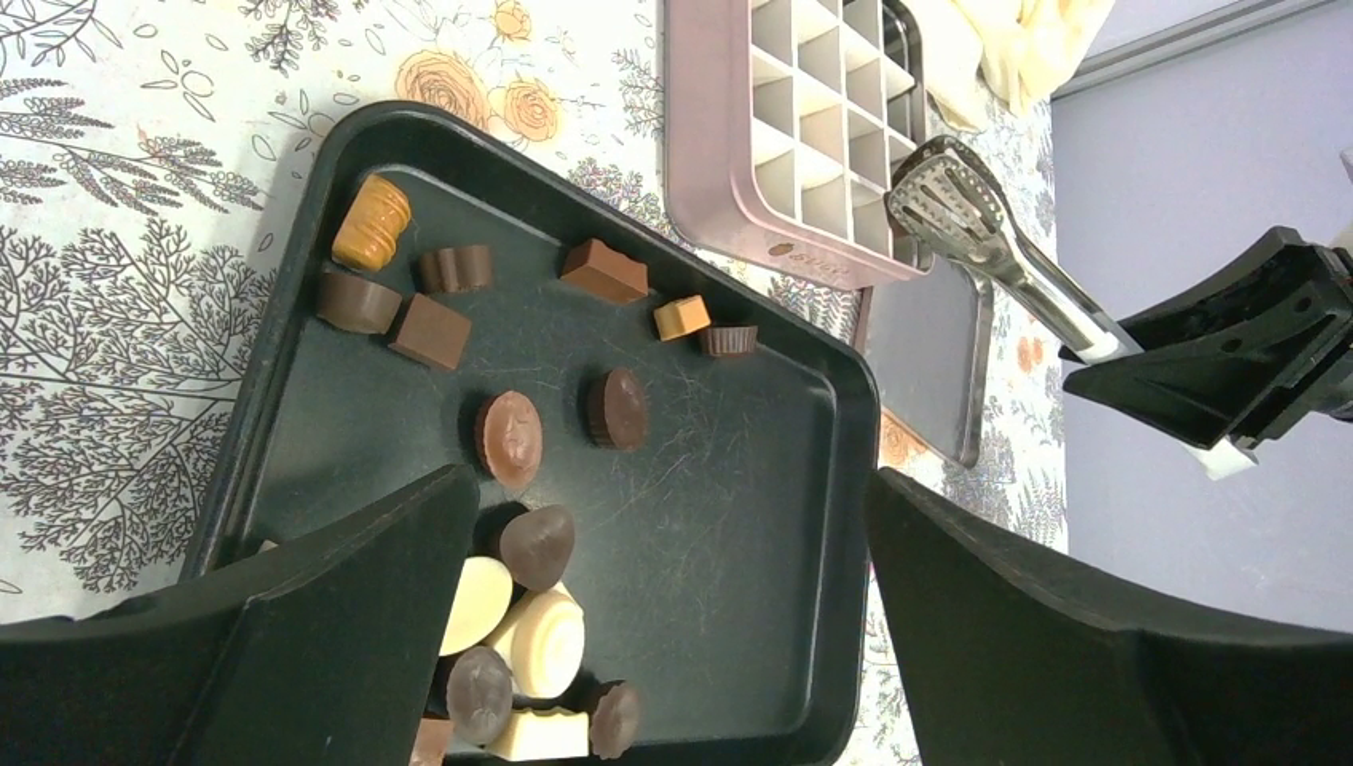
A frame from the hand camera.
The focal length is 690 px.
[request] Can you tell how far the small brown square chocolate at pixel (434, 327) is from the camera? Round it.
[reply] Roughly 24 cm.
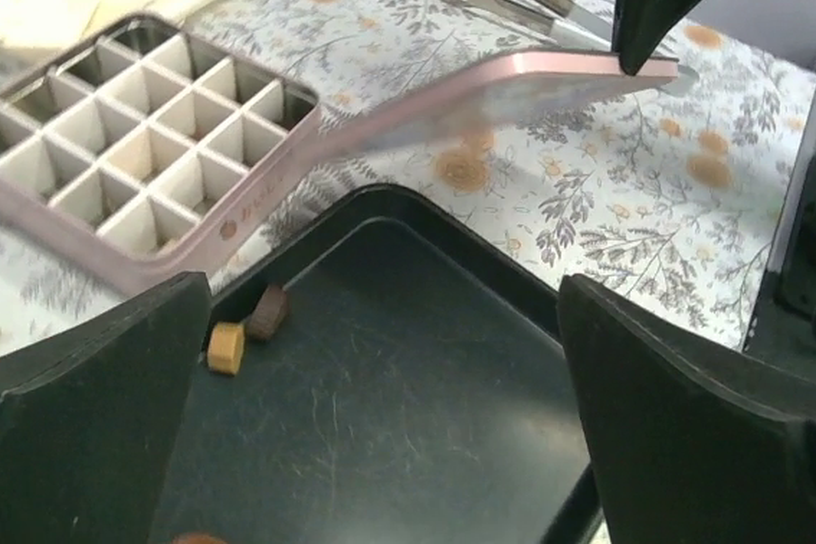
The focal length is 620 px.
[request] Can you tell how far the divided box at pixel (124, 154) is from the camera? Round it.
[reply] Roughly 40 cm.
